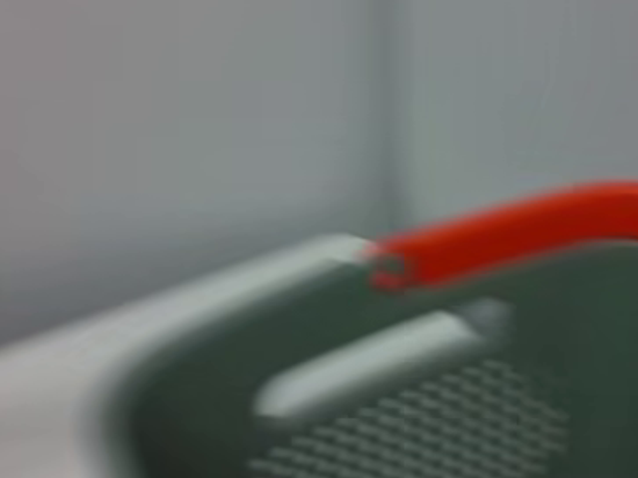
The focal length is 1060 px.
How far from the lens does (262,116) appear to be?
30.76 inches

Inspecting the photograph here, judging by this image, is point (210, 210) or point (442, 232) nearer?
point (442, 232)

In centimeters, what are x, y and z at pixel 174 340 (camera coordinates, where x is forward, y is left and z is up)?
(38.3, 5.1, -3.6)

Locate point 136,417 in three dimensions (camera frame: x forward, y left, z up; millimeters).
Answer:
(363, 61, -60)

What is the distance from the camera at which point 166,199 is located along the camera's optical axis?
30.98 inches

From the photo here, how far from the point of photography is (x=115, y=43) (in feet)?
2.342

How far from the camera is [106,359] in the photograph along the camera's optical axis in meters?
0.685

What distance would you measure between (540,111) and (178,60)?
258 millimetres

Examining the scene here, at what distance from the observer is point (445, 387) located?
0.474 meters

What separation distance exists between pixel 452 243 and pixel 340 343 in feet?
0.205

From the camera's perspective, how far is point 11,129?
0.718 m

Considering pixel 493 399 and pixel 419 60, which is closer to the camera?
pixel 493 399

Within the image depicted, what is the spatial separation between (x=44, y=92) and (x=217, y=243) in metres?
0.173

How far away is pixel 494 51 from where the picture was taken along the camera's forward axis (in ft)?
2.115

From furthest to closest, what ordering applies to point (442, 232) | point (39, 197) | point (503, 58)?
point (39, 197) > point (503, 58) > point (442, 232)

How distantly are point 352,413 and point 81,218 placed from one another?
14.57 inches

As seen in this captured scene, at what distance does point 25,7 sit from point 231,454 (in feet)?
1.211

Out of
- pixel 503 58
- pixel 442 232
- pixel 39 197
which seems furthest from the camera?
pixel 39 197

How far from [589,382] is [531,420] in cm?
3.4

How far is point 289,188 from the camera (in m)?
0.819

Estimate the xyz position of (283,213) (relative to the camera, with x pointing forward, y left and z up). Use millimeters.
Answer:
(829, 27, 20)

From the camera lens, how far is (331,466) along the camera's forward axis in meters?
0.462

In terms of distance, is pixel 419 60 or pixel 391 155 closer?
pixel 419 60
